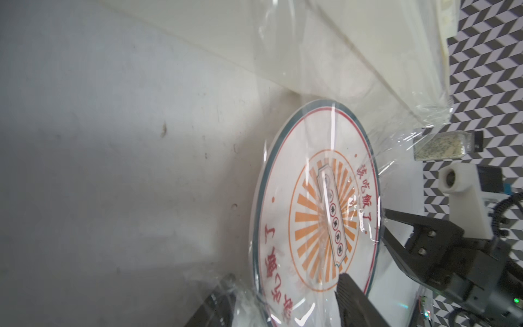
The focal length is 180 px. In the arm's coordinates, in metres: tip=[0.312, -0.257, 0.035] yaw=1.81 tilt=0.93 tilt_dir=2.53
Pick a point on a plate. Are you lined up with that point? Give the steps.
Plate: pixel (315, 219)
Where the gripper would land if lowered straight down: (255, 265)
Gap right in the image ≈ 0.063 m
Gap up in the image ≈ 0.015 m
Image right, in the arm's axes = (cos(yaw), sin(yaw)) = (cos(1.81), sin(1.81)) = (-0.237, 0.972)
Image up, in the arm's axes = (-sin(yaw), cos(yaw)) = (-0.972, -0.237)
Move = gap right × image right + gap up × image up = 0.063 × (-0.237, 0.972) + 0.015 × (-0.972, -0.237) = (-0.030, 0.058) m
New position = tip + move = (0.312, -0.257) + (-0.030, 0.058) = (0.282, -0.199) m
Distance to move = √((-0.030)² + 0.058²) = 0.065 m
Lined up (within 0.02 m)? 0.065 ≥ 0.02, so no
